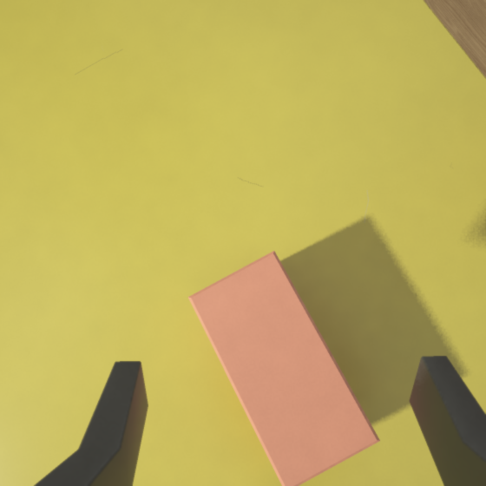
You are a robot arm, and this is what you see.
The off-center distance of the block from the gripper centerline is 0.007 meters right.
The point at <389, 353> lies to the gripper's right.
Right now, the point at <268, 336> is 0.063 meters from the gripper tips.
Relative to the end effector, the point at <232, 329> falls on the left.
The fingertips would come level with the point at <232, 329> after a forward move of 0.056 meters.
